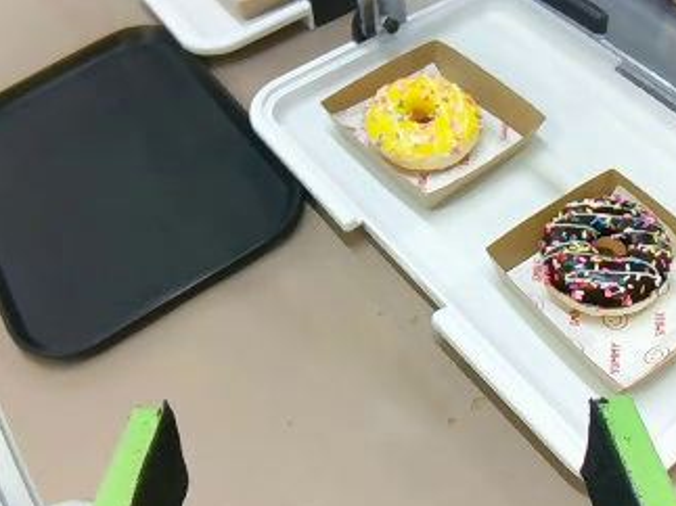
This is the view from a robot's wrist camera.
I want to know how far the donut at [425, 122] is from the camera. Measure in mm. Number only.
610

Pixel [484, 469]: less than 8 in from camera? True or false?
false

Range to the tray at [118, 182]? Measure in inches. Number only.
25.4

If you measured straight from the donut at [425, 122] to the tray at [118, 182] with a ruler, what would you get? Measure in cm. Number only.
27.2

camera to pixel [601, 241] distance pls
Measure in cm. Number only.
49.7

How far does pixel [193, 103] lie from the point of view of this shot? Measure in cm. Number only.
69.4

